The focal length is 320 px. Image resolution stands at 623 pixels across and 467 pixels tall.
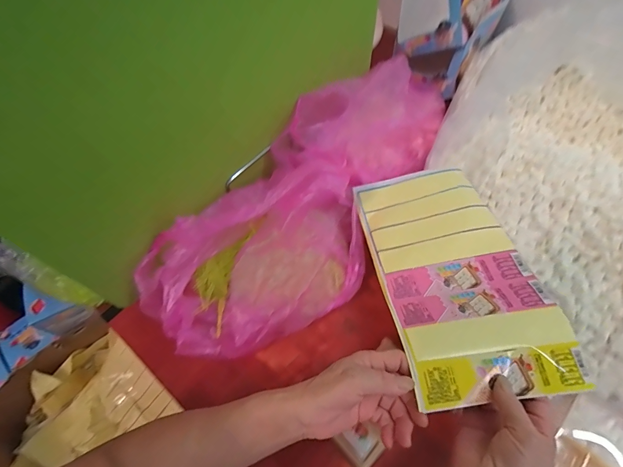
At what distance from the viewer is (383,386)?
0.969 ft

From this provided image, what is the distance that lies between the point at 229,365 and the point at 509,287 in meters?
0.368

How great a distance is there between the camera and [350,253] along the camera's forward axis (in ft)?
1.592

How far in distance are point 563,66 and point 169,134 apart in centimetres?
70.4

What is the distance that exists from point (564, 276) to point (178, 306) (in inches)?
20.90

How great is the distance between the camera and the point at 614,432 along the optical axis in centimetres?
37.5

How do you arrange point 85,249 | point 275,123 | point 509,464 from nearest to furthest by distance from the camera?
point 509,464 < point 85,249 < point 275,123

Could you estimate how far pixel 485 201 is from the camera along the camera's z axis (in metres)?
0.500

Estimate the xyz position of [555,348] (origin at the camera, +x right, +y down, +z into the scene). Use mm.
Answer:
(247, 117, 325)

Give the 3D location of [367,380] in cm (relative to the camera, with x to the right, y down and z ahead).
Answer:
(5.2, 13.5, 29.5)

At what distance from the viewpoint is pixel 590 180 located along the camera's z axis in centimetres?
47.4

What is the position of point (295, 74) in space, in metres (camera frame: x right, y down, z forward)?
(-0.029, -0.289, 0.585)

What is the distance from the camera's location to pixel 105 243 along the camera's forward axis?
475 millimetres

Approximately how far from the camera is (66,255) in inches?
17.57

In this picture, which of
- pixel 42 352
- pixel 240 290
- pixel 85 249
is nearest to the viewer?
pixel 240 290

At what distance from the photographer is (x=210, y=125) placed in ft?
1.597

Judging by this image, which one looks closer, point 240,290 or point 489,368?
point 489,368

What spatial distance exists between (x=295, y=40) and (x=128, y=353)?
35.86 inches

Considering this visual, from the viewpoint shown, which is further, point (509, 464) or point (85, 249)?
point (85, 249)

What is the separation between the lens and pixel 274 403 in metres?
0.304

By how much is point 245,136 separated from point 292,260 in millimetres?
261

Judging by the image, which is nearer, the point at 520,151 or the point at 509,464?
the point at 509,464

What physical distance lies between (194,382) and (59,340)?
25.69 inches
